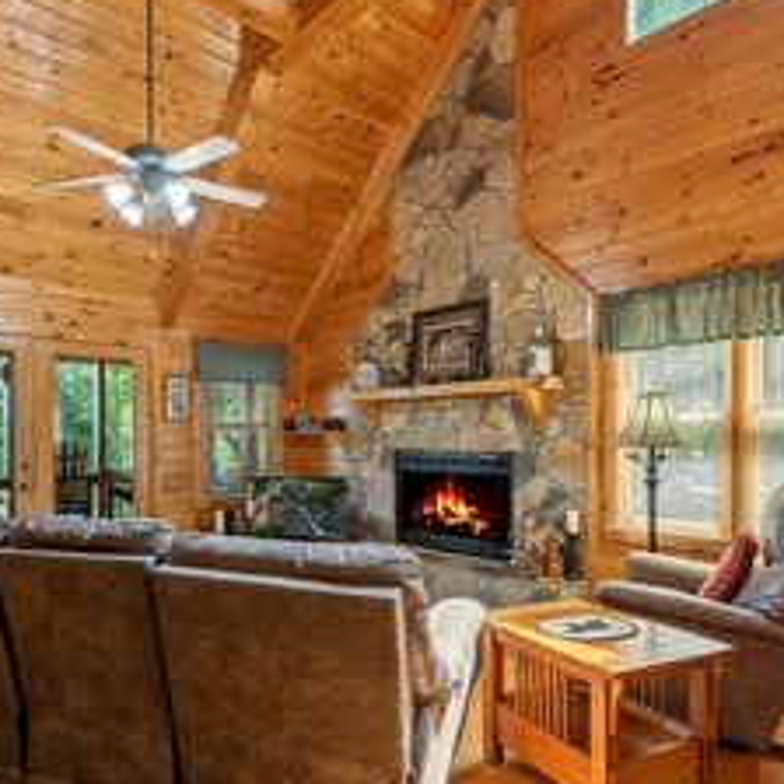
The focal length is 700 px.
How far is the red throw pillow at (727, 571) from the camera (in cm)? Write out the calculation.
Edges: (754, 535), (710, 600)
Physical span ~ 33.7 cm
Span in pixels = sqrt((754 - 710)**2 + (600 - 535)**2) = 78 px
Depth = focal length * physical span / span in pixels = 700 * 33.7 / 78 = 302.4 cm
